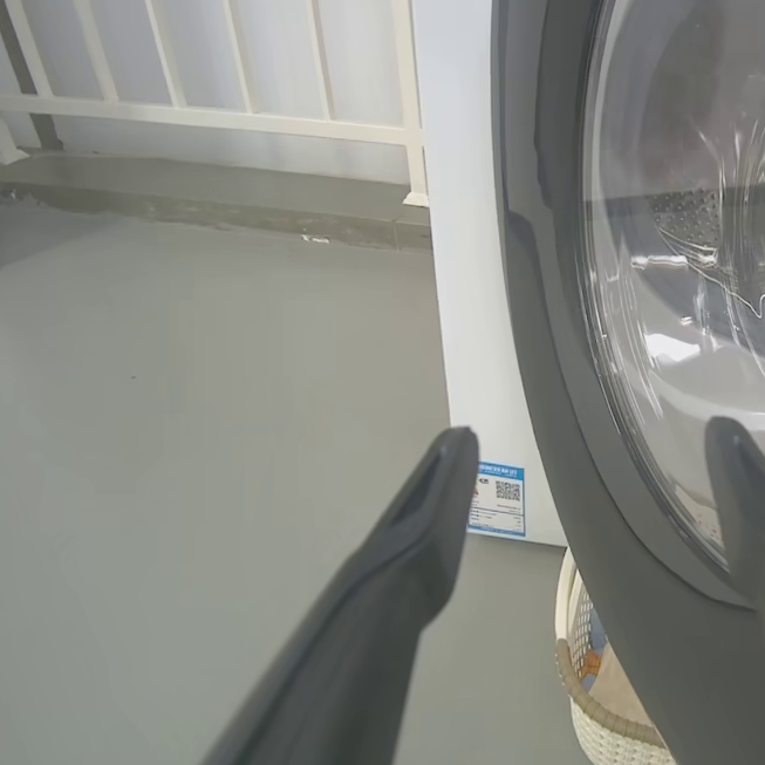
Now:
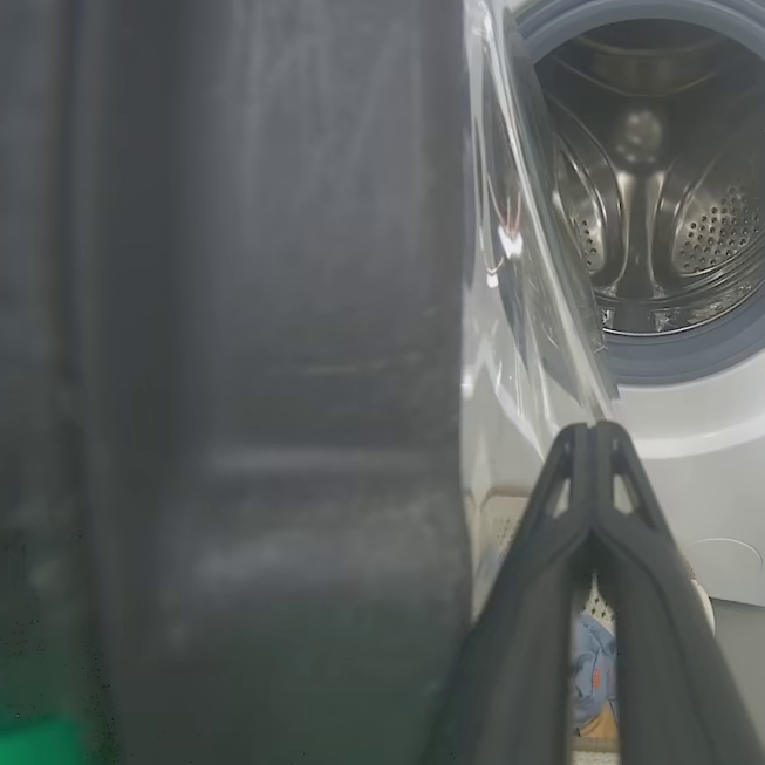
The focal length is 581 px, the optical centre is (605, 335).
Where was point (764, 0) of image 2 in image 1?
out of view
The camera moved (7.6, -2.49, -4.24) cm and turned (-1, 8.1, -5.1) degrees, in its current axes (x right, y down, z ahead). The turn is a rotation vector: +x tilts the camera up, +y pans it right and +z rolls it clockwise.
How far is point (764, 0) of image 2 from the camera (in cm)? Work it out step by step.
In image 1: out of view, so can't triangulate
Estimated depth ~ 37.4 cm
